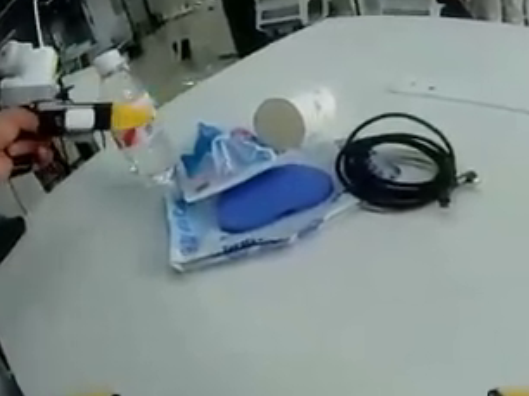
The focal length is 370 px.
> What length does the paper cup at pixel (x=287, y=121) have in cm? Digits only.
9.0
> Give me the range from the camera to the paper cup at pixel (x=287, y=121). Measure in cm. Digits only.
37.0
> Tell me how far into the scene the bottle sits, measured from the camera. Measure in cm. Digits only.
37.4
